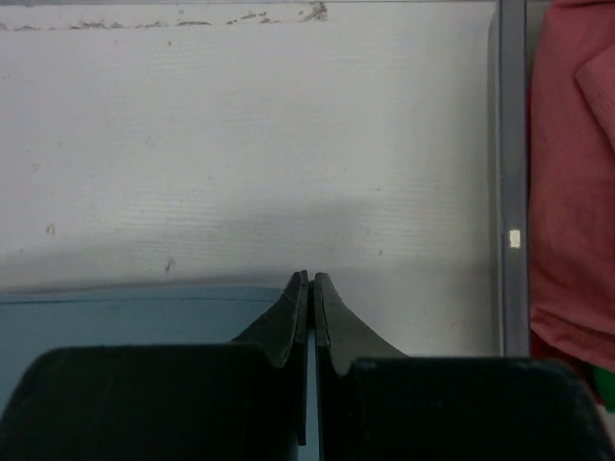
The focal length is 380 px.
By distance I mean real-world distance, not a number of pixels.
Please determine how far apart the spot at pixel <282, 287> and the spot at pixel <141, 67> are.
Roughly 18.1 centimetres
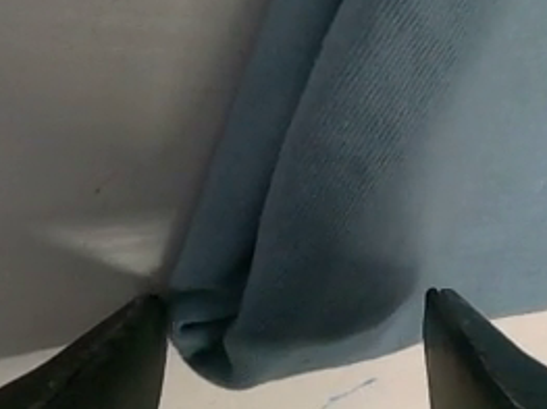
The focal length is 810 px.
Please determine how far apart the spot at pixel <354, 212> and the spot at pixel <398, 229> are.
Roughly 1.3 centimetres
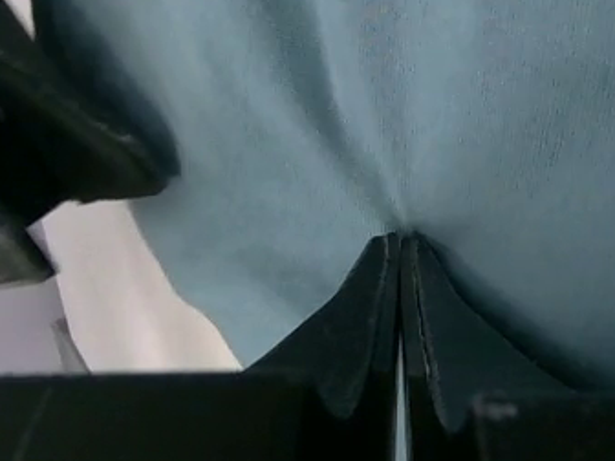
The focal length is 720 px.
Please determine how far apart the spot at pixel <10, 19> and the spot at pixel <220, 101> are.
Roughly 6.9 centimetres
